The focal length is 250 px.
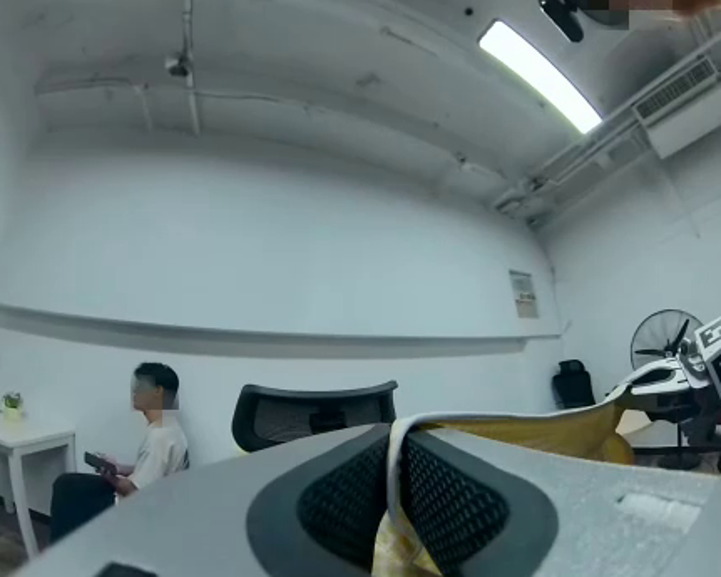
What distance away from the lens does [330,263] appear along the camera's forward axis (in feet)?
6.38

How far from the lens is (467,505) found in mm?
57

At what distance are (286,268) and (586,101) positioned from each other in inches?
101.46

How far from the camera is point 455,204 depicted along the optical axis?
2645mm

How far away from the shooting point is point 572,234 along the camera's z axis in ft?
8.44

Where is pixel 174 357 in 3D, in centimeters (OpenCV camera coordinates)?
(-123.9, 44.1, 148.9)

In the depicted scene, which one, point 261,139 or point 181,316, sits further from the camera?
point 261,139

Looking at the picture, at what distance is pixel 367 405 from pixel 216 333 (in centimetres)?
150.0

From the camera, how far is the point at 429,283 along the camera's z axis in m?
2.17

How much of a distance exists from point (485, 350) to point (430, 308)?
740 millimetres

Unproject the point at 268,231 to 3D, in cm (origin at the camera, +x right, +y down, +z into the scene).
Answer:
(-69.8, -42.7, 186.9)

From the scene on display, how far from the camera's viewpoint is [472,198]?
9.162 feet

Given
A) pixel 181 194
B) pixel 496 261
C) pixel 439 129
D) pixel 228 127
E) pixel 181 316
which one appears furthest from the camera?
pixel 496 261

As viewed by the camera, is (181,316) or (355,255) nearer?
(181,316)

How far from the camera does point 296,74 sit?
1.74 meters

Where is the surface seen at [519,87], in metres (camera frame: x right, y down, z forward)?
(1.291, -1.749, 1.568)

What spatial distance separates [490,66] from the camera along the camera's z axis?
1.48m

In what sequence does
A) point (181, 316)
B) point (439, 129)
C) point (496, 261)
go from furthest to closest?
point (496, 261)
point (439, 129)
point (181, 316)

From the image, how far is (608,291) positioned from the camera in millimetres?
2086

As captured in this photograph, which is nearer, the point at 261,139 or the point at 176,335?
the point at 176,335

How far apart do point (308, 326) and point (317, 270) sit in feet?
1.41

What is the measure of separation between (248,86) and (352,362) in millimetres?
2296

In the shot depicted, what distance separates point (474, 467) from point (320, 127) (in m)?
2.53
